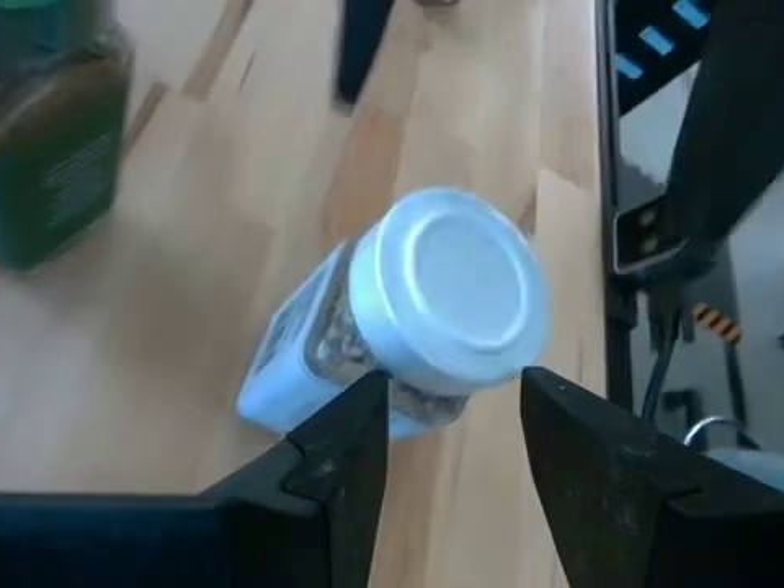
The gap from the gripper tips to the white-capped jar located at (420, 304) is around 0.022 m.
